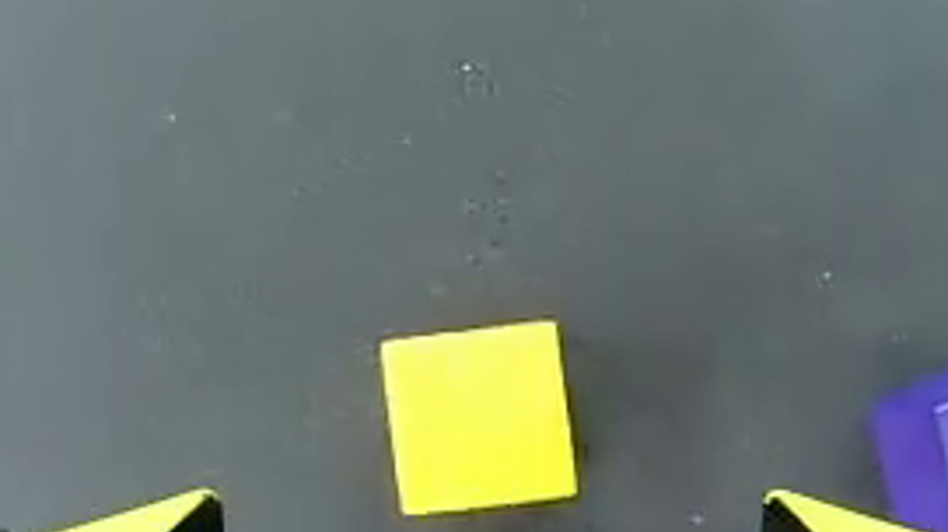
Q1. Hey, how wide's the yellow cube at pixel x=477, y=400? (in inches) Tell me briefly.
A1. My estimate is 1.2 inches.

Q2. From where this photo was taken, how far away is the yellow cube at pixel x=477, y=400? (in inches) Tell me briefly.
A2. It's 4.8 inches away.

